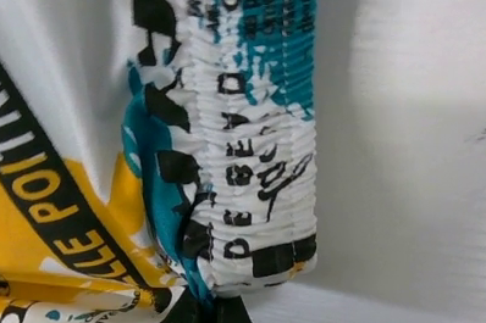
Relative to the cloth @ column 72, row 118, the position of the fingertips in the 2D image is lower.
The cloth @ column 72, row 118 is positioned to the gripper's left.
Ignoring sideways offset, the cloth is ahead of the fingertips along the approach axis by 1.2 centimeters.
